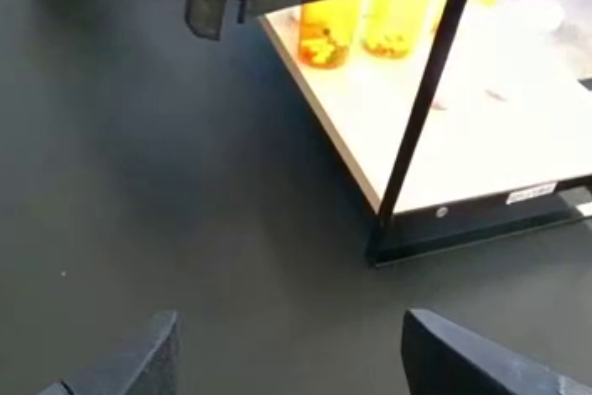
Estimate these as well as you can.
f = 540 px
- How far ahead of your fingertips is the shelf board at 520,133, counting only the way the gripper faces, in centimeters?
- 25.4 cm.
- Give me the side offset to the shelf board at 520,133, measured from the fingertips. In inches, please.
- 6.3 in right.
